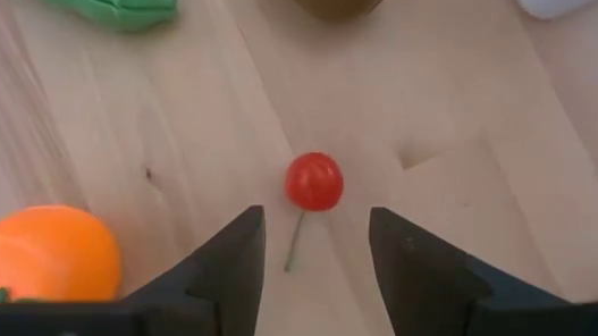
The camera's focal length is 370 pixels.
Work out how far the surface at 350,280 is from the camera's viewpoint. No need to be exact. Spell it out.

one hundred seventy-seven millimetres

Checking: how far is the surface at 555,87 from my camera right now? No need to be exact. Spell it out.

one hundred ninety-eight millimetres

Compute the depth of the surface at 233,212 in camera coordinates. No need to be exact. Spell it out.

one hundred seventy-four millimetres

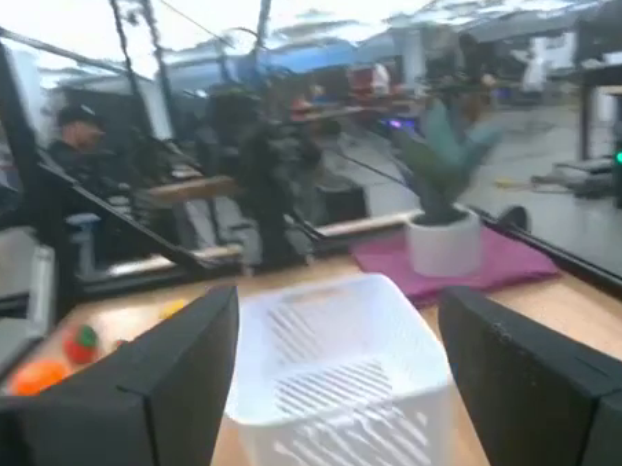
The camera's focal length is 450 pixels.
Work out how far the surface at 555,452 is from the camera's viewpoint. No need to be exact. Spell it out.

sixty-eight millimetres

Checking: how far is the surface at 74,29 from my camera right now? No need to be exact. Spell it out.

two thousand four hundred ninety millimetres

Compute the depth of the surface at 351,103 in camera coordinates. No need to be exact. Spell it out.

four thousand fifty-one millimetres

